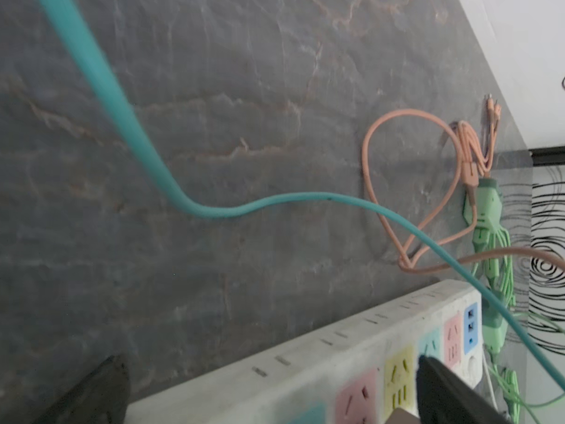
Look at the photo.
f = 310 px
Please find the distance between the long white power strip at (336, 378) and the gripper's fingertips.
about 0.043 meters

